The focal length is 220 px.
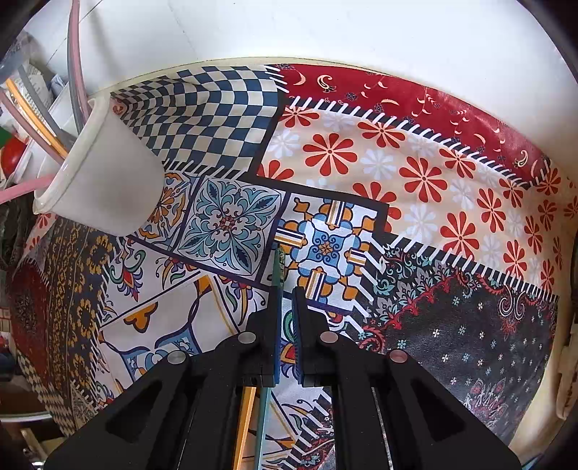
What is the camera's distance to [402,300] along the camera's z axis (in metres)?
0.120

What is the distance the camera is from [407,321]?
11.7 cm

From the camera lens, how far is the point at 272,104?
0.562 feet

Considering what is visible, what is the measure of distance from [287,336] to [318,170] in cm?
11.2

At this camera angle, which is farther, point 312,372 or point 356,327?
point 356,327

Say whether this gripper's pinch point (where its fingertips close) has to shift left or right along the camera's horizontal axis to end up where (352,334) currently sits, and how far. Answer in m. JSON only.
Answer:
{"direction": "right", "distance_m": 0.041}

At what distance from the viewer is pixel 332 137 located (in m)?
0.155

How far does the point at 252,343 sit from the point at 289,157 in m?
0.129

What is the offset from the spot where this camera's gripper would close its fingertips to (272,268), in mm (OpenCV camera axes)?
(-7, -18, 8)

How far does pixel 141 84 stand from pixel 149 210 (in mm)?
157

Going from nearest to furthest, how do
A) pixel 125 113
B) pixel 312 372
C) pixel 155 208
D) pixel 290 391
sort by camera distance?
pixel 312 372 → pixel 290 391 → pixel 155 208 → pixel 125 113

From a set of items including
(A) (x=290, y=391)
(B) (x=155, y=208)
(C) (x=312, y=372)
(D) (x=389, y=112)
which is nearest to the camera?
(C) (x=312, y=372)

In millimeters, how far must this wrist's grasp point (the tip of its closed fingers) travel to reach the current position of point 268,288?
13

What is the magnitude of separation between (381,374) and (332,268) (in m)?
0.078

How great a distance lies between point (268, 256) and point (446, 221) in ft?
0.419

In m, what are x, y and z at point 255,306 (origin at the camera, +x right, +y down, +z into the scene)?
(-0.017, 0.042, 0.133)

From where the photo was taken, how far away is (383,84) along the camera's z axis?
0.375 ft

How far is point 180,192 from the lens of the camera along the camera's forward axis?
0.162 m

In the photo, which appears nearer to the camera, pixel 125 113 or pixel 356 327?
pixel 356 327

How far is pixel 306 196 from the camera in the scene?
146mm

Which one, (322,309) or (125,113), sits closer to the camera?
(322,309)

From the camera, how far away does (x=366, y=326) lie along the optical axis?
121 millimetres

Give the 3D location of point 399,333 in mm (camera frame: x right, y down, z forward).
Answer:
(72, 59, 116)

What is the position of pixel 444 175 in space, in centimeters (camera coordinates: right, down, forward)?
(12.5, -4.9, 13.5)

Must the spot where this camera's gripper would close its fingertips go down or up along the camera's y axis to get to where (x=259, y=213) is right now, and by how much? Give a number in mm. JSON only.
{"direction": "up", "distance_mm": 53}

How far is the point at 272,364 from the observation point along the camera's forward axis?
0.218ft

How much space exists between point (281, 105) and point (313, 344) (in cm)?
18.2
